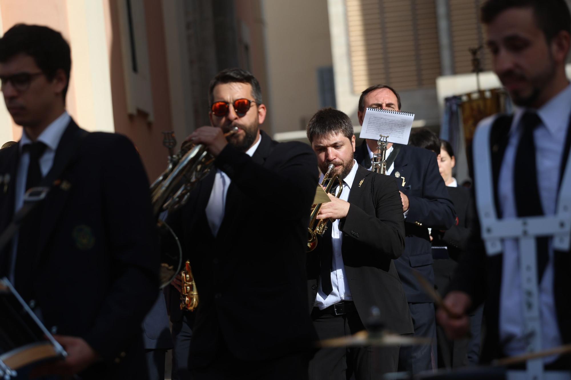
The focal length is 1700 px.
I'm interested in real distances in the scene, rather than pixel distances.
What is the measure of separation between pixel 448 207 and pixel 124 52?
403 inches

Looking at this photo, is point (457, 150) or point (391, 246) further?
point (457, 150)

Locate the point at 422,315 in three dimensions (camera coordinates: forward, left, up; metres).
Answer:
(11.67, -0.94, -0.86)

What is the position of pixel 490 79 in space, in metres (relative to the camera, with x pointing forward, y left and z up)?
(38.75, -4.66, 2.51)

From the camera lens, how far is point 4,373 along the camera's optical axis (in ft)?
17.3

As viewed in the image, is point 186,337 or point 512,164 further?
point 186,337

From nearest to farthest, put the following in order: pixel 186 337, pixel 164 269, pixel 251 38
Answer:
pixel 164 269 < pixel 186 337 < pixel 251 38

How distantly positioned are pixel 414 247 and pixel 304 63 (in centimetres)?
5807

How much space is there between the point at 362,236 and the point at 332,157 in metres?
0.96

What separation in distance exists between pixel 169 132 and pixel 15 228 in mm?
4566

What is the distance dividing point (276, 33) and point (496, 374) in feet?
215

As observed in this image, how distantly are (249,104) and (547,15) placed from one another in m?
2.80

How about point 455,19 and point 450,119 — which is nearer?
point 450,119

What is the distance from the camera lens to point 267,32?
69.6 m

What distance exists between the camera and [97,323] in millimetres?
5684

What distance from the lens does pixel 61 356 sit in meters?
5.40

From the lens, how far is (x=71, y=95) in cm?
1761

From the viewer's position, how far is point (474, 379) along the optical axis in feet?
15.3

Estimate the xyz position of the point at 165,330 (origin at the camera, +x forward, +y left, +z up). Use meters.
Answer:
(11.70, 0.83, -0.96)

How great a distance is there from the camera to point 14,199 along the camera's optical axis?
605cm

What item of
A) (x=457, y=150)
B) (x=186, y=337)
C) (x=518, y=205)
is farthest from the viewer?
(x=457, y=150)

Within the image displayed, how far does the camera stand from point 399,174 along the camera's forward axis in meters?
12.4

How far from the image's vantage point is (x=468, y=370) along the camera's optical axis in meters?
4.74
